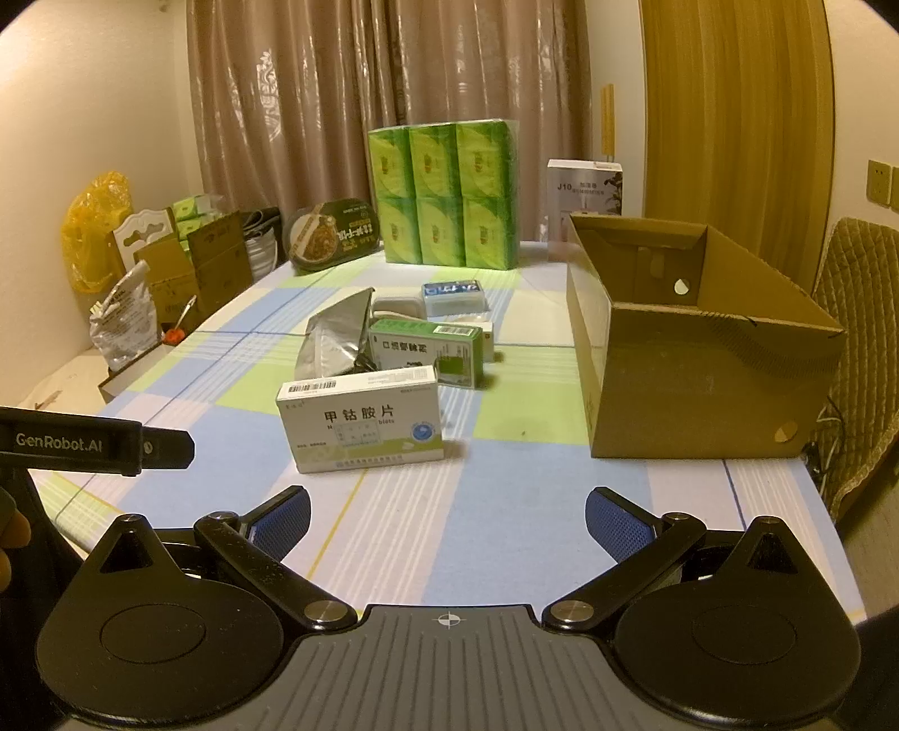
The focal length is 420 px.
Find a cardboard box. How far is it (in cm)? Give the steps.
Pixel: (382, 417)
Edges: (285, 429), (439, 412)
Apparent size = sqrt((439 - 285)^2 + (429 - 412)^2) = 155 px
Physical size ≈ 11.8 cm
Distance = focal length * physical size / apparent size = 420 * 11.8 / 155 = 32.0 cm
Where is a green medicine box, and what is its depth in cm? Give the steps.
Pixel: (400, 343)
Edges: (370, 346), (482, 358)
Apparent size = sqrt((482 - 370)^2 + (358 - 346)^2) = 113 px
Physical size ≈ 11.6 cm
Distance = focal length * physical size / apparent size = 420 * 11.6 / 113 = 43.1 cm
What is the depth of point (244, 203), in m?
1.757
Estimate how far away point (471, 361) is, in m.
0.397
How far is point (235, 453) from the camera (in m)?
0.349
